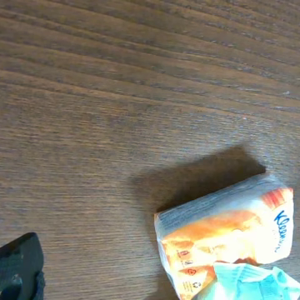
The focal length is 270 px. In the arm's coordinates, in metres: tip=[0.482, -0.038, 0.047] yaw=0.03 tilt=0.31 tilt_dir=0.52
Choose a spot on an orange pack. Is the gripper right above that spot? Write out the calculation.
Orange pack: pixel (231, 229)
Where the gripper would land: (147, 182)
Offset right in the picture ≈ 0.038 m
Offset up in the picture ≈ -0.018 m
Picture right, in the arm's axes = (cos(yaw), sin(yaw)) = (cos(0.03), sin(0.03)) = (1.000, 0.030)
Picture up, in the arm's axes = (-sin(yaw), cos(yaw)) = (-0.030, 1.000)
Move = offset right × picture right + offset up × picture up = 0.038 × (1.000, 0.030) + (-0.018) × (-0.030, 1.000) = (0.039, -0.017) m
New position = tip + move = (0.482, -0.038) + (0.039, -0.017) = (0.521, -0.055) m
Length of the move = √(0.039² + (-0.017)²) = 0.043 m
Lined up (within 0.02 m)? 0.043 ≥ 0.02, so no
